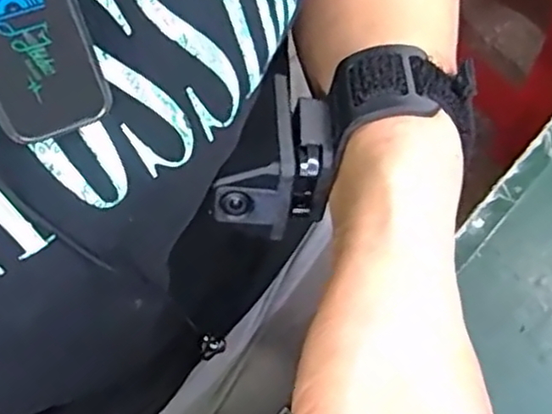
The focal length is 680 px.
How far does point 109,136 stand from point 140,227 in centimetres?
3.6

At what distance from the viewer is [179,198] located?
0.721 ft

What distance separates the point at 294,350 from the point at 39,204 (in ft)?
0.81

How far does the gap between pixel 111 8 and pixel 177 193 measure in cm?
6.2

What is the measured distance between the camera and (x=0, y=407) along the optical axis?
239 millimetres

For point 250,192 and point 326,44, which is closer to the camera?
point 250,192

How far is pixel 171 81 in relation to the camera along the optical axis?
194 mm

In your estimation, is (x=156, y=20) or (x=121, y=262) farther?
(x=121, y=262)

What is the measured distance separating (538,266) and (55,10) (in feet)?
0.73

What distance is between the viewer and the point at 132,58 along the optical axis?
18.6cm

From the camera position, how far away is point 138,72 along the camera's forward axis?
0.19 m

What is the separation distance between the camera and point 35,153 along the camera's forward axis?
19.0 cm

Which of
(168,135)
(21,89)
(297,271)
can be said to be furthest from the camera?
(297,271)

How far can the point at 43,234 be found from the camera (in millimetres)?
202

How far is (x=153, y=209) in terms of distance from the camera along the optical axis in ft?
0.71

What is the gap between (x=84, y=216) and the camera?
20.5 cm

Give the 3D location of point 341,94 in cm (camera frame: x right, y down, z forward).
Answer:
(2.3, -4.0, 24.1)

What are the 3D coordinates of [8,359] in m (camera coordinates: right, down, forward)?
(-0.085, 0.049, 0.224)

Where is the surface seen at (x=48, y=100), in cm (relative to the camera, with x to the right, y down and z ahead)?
(-5.5, -2.6, 17.2)

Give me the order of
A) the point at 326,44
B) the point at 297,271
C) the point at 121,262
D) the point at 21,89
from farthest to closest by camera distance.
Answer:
the point at 297,271 → the point at 326,44 → the point at 121,262 → the point at 21,89

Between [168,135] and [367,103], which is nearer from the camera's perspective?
[168,135]

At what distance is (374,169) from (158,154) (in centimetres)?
6.5
